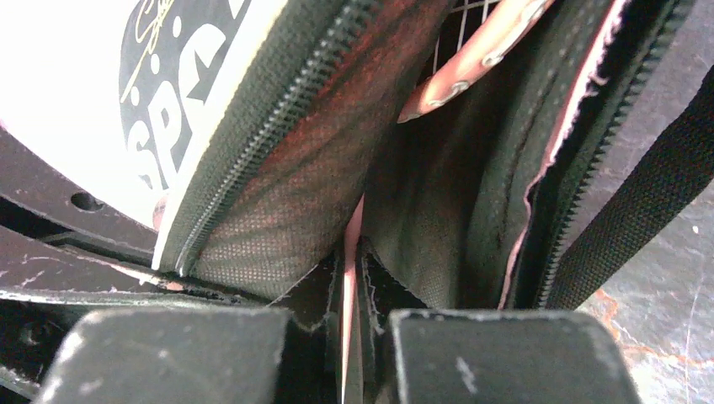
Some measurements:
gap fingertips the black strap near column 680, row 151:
130 mm.
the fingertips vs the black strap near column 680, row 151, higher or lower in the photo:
Lower.
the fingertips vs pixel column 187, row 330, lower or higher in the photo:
Higher.
